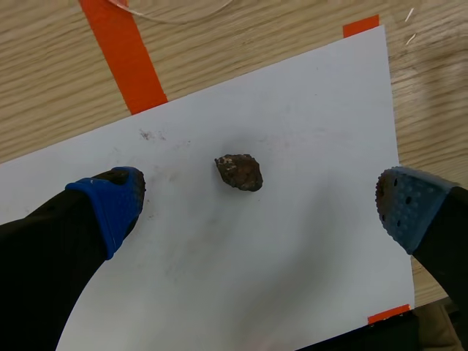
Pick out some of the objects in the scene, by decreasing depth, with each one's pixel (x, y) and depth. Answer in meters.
orange tape strip: [382, 316], 0.225 m
white paper sheet: [259, 227], 0.182 m
brown rock: [241, 172], 0.147 m
orange tape strip: [349, 30], 0.145 m
orange tape strip: [115, 31], 0.133 m

